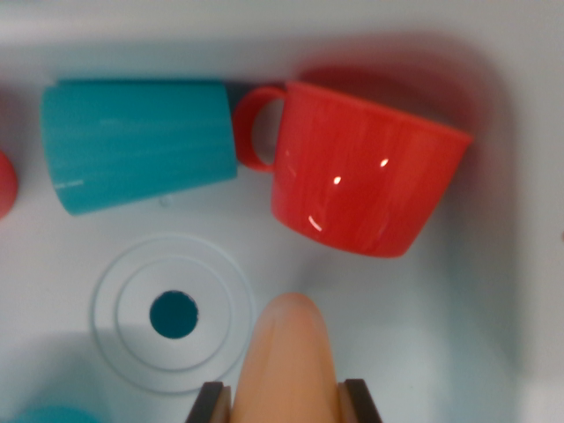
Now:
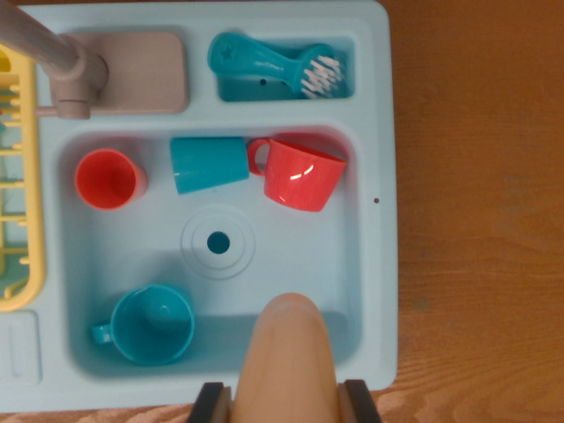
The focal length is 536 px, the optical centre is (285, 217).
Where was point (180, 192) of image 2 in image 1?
[74, 210]
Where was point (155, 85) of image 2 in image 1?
out of view
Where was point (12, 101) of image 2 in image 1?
out of view
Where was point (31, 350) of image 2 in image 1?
out of view
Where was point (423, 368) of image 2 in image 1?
out of view
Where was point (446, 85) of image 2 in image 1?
out of view
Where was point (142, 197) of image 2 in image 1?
[7, 217]
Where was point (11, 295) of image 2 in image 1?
out of view
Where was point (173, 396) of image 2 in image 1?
out of view
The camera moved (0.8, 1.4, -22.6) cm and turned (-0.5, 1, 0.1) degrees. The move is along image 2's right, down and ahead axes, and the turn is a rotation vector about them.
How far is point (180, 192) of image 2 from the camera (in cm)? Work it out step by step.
Match in image 1: (74, 210)
Lens distortion: small
With the camera's turn undone = (74, 210) rotated by (0.5, -1, -0.1) degrees = (63, 206)
Disparity in x = 63 - 180 = -117 px
Pixels from centre = 63 - 285 = -222 px
Depth = (focal length · move right - pixels from centre · move ahead) / disparity = (536 · 0.8 - (-222) · (-22.6)) / (-117) = (428.8 - 5017.2) / (-117) = -4588.4 / (-117) = 39.2 cm
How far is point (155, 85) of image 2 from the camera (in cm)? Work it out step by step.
Match in image 1: out of view, so can't triangulate
Depth ≈ 33.6 cm
